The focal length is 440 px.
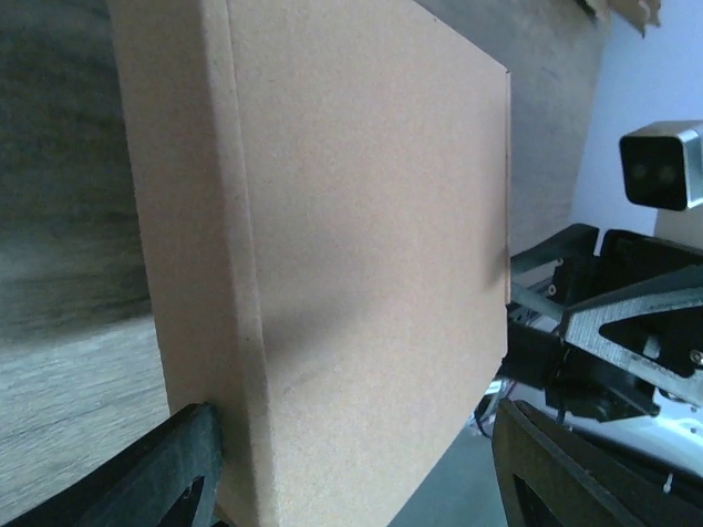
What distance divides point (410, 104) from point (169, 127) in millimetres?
84

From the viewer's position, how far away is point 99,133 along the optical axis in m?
0.144

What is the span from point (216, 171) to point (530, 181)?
468mm

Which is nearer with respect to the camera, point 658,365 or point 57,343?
point 57,343

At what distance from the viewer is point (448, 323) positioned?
0.183 meters

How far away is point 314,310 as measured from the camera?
0.351 feet

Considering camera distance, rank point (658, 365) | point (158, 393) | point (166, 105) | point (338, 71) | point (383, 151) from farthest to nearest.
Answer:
point (658, 365) > point (158, 393) > point (383, 151) > point (338, 71) > point (166, 105)

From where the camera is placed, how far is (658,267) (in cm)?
23.3

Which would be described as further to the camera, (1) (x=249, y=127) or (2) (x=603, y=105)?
(2) (x=603, y=105)

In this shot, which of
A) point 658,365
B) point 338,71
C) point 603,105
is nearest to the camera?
point 338,71

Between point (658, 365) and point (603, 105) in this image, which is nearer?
point (658, 365)

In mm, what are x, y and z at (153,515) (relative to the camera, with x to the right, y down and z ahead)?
(-30, 38, 65)

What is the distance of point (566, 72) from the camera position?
498mm

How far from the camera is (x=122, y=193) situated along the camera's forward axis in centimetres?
15.3

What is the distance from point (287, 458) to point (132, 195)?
0.110 meters

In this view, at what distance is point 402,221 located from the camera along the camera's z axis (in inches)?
5.65

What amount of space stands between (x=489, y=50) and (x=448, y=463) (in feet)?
1.359

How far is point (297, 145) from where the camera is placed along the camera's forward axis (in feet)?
0.324

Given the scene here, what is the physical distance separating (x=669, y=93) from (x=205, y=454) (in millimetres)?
765

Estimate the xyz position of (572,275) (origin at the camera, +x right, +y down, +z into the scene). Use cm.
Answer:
(13.9, 0.7, 27.0)

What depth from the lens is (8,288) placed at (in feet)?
0.437

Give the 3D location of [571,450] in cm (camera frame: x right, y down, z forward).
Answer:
(3.4, 2.9, 6.6)

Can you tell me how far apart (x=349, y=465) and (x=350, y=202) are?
76 millimetres
